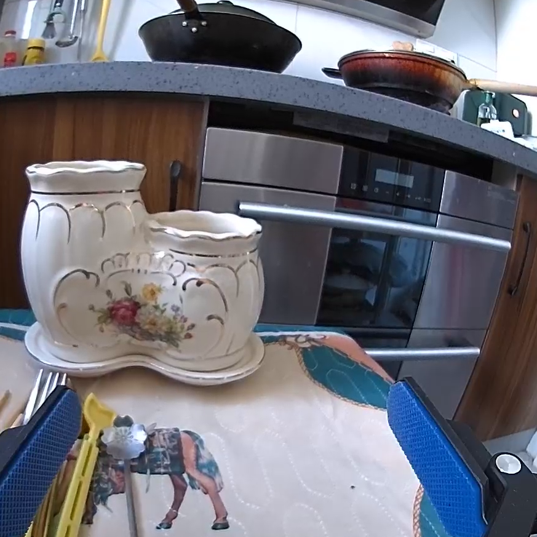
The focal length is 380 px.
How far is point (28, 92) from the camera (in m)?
0.42
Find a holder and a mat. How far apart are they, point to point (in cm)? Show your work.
Holder: at (143, 274), depth ≈ 23.3 cm
Mat: at (327, 519), depth ≈ 16.1 cm
Offset in the image plane ≈ 16.3 cm
Depth offset = 23.3 - 16.1 = 7.2 cm
Total distance = sqrt(offset in the image plane^2 + depth offset^2) = sqrt(16.3^2 + 7.2^2) = 17.8 cm
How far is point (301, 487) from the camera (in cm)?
18.3
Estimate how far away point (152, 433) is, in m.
0.22
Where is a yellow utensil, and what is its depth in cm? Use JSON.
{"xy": [77, 489], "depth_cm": 15.9}
